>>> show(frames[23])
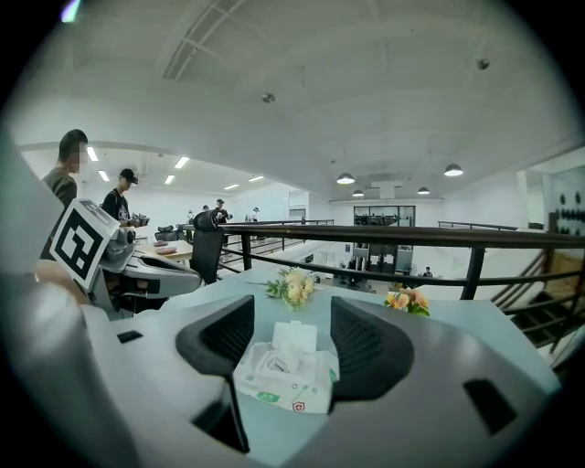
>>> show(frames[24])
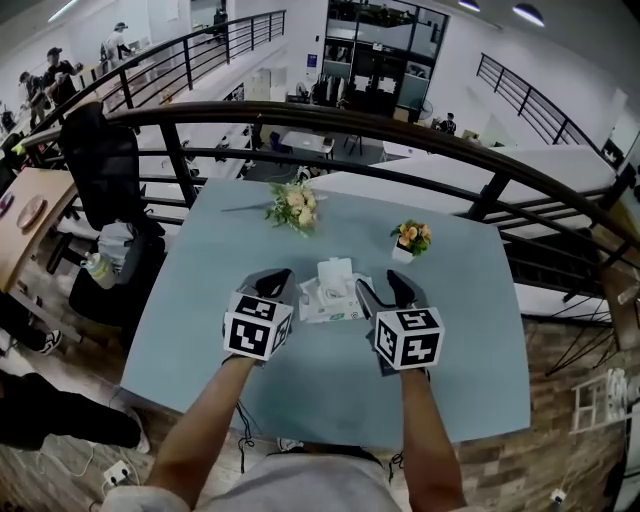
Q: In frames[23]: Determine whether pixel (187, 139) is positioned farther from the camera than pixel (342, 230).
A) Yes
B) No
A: A)
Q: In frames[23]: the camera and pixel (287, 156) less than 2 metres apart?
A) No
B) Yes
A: A)
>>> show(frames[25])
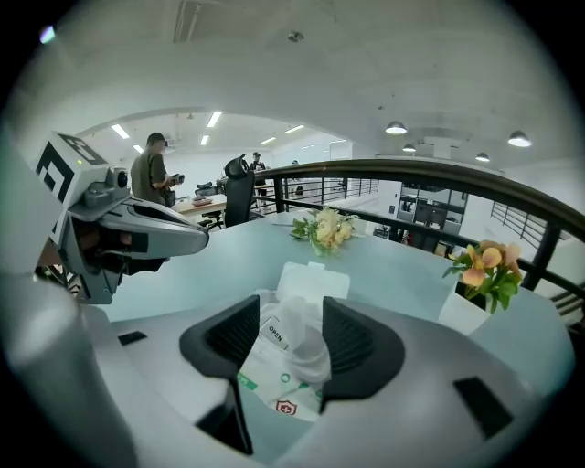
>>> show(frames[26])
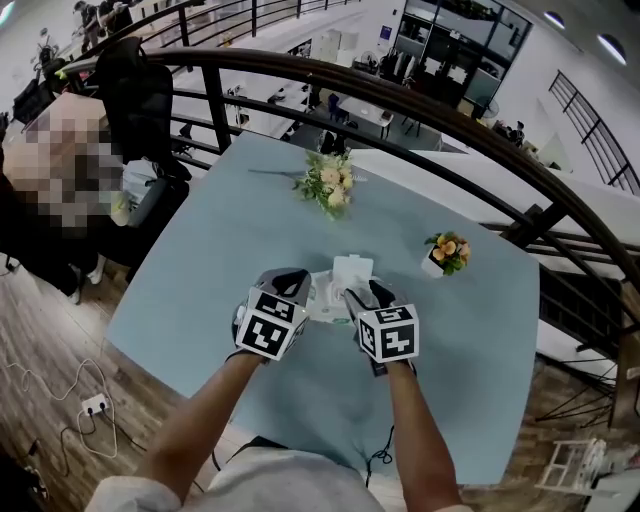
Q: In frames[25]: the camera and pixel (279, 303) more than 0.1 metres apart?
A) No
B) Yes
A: B)
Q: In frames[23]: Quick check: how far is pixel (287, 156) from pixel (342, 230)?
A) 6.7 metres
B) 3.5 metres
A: B)
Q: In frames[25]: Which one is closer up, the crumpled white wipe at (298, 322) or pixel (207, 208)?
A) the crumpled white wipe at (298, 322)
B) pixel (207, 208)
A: A)
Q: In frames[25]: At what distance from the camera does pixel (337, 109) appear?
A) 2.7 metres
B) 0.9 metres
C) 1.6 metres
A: A)
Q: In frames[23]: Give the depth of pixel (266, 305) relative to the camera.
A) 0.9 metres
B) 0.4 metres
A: B)
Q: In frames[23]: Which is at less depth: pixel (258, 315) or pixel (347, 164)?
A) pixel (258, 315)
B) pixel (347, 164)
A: A)
